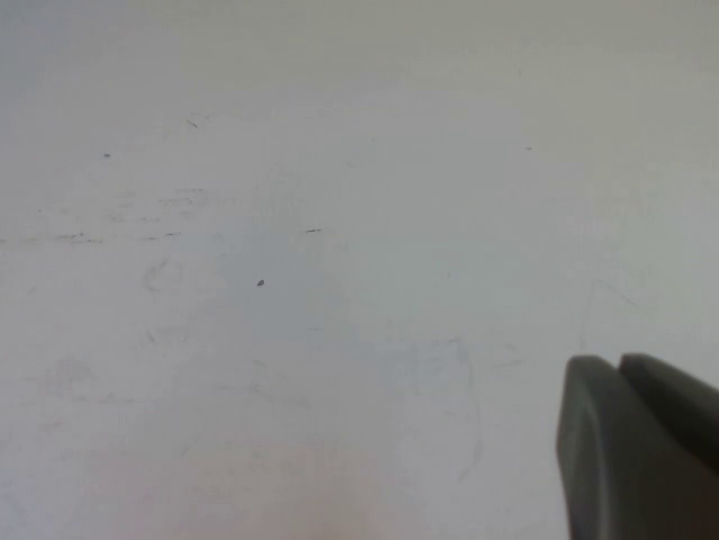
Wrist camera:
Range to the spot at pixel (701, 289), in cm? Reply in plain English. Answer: In camera coordinates, the spot at pixel (701, 289) has a depth of 33.5 cm.
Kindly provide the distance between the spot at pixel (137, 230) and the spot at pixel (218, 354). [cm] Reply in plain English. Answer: distance from the spot at pixel (137, 230) to the spot at pixel (218, 354) is roughly 11.4 cm
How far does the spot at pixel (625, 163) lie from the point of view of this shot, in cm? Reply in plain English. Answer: The depth of the spot at pixel (625, 163) is 42.4 cm.
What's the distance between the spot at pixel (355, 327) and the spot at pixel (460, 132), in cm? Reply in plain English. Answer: The spot at pixel (355, 327) and the spot at pixel (460, 132) sit about 20.1 cm from each other.
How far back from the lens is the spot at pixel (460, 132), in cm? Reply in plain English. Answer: Looking through the camera, the spot at pixel (460, 132) is about 46.4 cm away.
